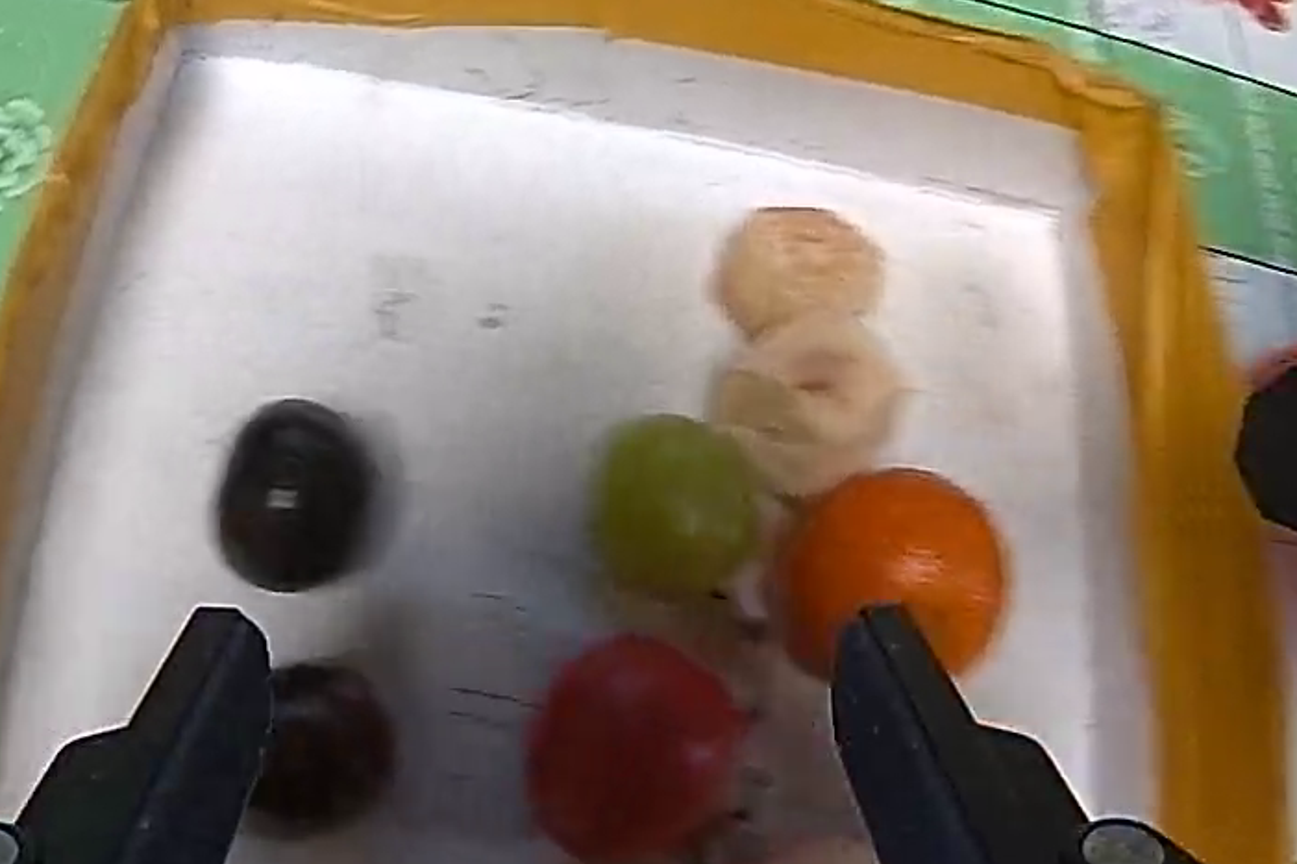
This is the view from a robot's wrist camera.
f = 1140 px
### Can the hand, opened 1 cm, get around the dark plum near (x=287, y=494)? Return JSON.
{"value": false}

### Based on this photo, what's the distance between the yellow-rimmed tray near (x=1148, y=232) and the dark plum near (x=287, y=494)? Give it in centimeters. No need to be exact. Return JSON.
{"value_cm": 15}

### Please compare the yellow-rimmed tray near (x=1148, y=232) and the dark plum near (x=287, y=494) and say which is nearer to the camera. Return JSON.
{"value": "dark plum"}

